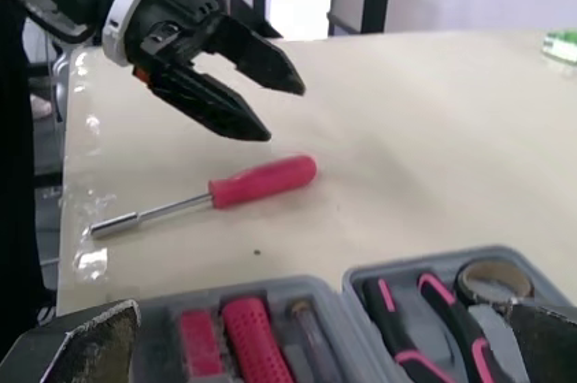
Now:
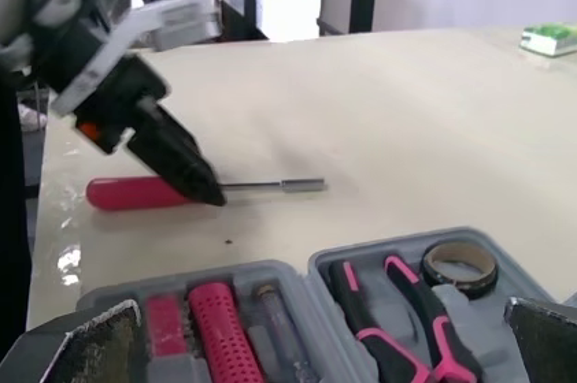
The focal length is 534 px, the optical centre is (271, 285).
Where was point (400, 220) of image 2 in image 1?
[430, 234]
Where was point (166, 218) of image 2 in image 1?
[193, 225]
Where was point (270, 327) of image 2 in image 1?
[306, 347]
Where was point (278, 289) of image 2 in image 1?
[313, 306]
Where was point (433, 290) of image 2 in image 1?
[470, 311]
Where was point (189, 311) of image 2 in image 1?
[224, 327]
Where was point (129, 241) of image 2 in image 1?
[156, 249]
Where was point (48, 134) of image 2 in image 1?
[68, 133]
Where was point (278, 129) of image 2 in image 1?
[302, 133]
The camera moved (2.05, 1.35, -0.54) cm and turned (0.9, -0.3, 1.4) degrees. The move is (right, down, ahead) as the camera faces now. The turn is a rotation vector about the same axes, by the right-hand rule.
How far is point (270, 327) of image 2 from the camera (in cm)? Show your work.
Match in image 1: (306, 347)
Lens distortion: small
With the camera's turn undone = (306, 347) rotated by (-0.9, 0.3, -1.4) degrees = (310, 355)
Shift in x = 310 − 270 = 40 px
Pixels from centre = 310 − 271 = 39 px
Depth = (focal length × move right − pixels from centre × move ahead) ÷ shift = (534 × 2.05 − 39 × (-0.54)) ÷ 40 = (1094.7 − (-21.06)) ÷ 40 = 1115.76 ÷ 40 = 27.9 cm
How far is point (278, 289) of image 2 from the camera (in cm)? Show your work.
Match in image 1: (313, 306)
Lens distortion: small
With the camera's turn undone = (313, 306) rotated by (-0.9, 0.3, -1.4) degrees = (316, 313)
Shift in x = 316 − 278 = 38 px
Pixels from centre = 316 − 271 = 45 px
Depth = (focal length × move right − pixels from centre × move ahead) ÷ shift = (534 × 2.05 − 45 × (-0.54)) ÷ 38 = (1094.7 − (-24.3)) ÷ 38 = 1119 ÷ 38 = 29.4 cm
